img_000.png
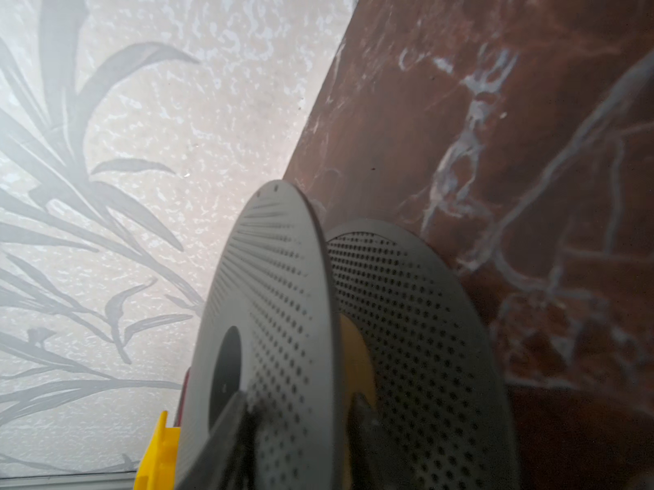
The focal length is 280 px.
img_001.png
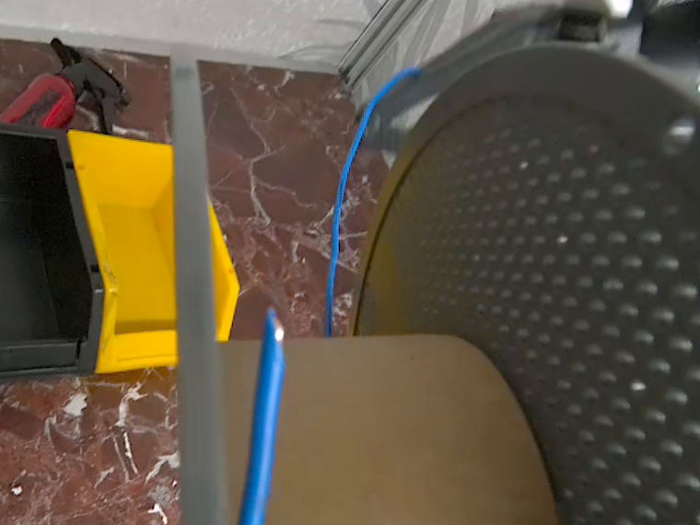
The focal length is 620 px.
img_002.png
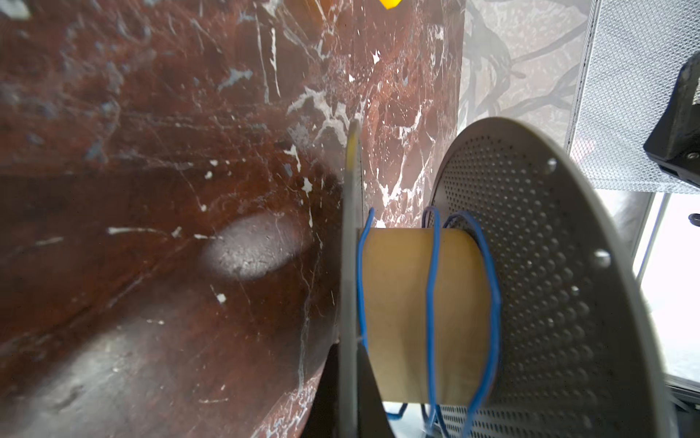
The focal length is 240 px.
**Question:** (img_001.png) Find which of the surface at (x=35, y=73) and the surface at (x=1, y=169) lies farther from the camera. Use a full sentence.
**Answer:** For the surface at (x=35, y=73) versus the surface at (x=1, y=169), the deeper object is the surface at (x=35, y=73).

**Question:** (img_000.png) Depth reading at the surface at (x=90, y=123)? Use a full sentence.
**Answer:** The surface at (x=90, y=123) sits 0.286 metres from the camera.

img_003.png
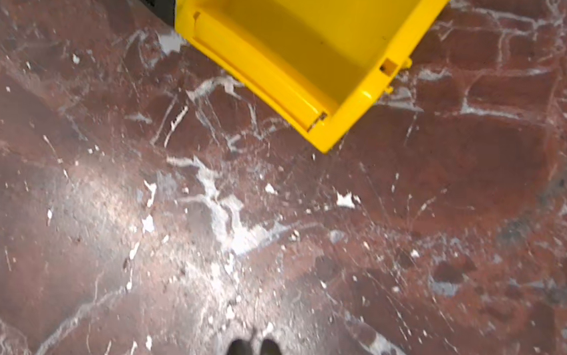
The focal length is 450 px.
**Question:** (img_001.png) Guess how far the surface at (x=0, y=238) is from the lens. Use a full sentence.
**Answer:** The z-distance from the camera to the surface at (x=0, y=238) is 0.472 metres.

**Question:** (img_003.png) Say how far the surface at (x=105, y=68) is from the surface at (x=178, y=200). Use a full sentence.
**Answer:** Between the surface at (x=105, y=68) and the surface at (x=178, y=200), the distance is 0.106 metres.

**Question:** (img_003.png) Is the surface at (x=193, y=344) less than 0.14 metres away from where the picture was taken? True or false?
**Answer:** false

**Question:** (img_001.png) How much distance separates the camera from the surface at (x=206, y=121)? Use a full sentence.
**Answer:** The surface at (x=206, y=121) appears at a camera distance of 0.725 metres.

